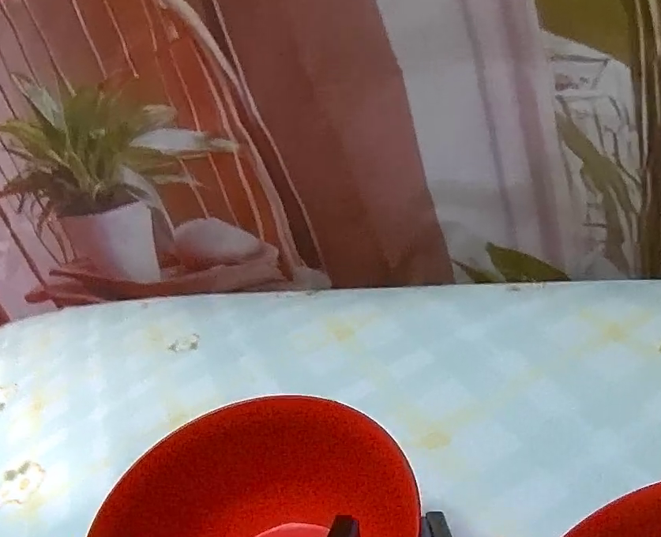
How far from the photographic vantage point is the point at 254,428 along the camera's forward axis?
0.20 metres

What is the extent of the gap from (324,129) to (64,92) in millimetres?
251

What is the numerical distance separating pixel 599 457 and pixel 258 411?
0.14m

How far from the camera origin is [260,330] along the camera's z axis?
15.02 inches

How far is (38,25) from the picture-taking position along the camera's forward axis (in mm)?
440

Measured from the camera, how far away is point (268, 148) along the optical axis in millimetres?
434

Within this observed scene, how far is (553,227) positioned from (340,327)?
0.15m

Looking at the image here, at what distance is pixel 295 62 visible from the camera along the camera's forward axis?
381 mm

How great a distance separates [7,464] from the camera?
353 millimetres

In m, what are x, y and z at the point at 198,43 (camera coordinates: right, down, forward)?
(-0.095, -0.165, 0.398)

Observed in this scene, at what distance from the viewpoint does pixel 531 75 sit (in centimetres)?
32.1

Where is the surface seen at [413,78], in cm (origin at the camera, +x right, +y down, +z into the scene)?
(4.9, -12.1, 35.7)

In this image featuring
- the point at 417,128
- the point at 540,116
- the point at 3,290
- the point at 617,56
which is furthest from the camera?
the point at 3,290

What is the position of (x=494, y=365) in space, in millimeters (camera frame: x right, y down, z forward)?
(81, 46, 280)

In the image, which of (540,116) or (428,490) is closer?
(428,490)

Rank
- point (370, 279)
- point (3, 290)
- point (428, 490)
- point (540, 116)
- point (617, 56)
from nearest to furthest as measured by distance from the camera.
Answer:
point (428, 490) < point (617, 56) < point (540, 116) < point (370, 279) < point (3, 290)

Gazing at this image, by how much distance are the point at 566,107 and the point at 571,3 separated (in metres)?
0.07

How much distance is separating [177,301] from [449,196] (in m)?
0.23

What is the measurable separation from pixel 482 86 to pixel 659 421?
21.9 centimetres

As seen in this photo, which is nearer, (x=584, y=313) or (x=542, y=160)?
(x=584, y=313)

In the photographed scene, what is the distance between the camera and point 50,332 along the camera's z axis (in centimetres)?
51.5

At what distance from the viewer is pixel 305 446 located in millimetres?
199

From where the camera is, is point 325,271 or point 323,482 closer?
point 323,482
